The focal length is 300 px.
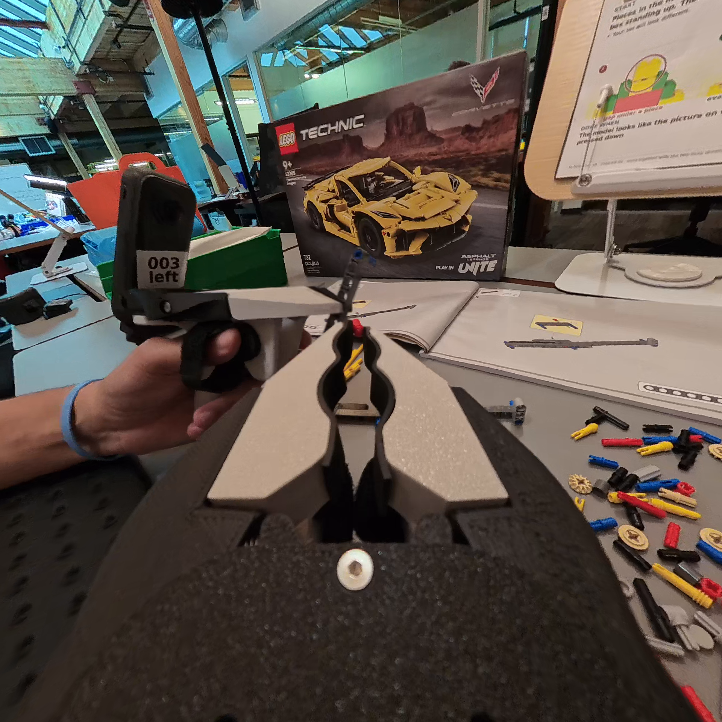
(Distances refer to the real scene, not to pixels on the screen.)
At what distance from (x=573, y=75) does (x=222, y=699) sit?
535mm

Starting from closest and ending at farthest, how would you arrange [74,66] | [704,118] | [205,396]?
[205,396] < [704,118] < [74,66]

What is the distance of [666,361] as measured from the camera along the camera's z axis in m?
0.27

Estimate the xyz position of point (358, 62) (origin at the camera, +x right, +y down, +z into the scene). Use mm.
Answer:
(-26, -3821, 3879)

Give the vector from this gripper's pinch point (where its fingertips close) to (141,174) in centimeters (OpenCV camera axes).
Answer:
(-14.3, -10.7, 4.5)

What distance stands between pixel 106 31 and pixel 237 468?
7580mm

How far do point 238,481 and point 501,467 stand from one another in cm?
6.0

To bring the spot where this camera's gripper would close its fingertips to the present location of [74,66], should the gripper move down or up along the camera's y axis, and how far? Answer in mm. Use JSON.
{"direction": "up", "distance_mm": 4625}

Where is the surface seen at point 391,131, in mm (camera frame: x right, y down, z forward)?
(44, -328, 432)

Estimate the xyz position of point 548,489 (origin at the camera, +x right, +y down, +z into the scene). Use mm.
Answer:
(41, 28, 66)

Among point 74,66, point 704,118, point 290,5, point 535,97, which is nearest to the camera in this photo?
point 704,118

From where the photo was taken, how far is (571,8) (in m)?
0.33

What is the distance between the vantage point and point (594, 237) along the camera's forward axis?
96.13 inches

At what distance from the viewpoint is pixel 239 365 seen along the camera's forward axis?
200mm

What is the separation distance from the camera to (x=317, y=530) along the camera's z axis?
19.3cm

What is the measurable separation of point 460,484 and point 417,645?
0.103 feet

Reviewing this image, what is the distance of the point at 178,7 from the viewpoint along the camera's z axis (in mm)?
2081

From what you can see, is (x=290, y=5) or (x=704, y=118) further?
(x=290, y=5)

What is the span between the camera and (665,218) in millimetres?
2422

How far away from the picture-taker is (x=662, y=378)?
0.26 metres

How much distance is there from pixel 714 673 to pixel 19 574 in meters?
0.36

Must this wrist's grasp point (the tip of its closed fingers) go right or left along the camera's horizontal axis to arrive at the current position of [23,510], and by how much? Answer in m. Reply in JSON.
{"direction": "left", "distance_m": 0.247}

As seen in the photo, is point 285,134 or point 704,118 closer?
point 704,118

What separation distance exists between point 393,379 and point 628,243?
276.4 centimetres

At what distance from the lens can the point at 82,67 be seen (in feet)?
15.56

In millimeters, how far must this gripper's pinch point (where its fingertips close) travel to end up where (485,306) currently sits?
308

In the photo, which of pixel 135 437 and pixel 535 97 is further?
pixel 535 97
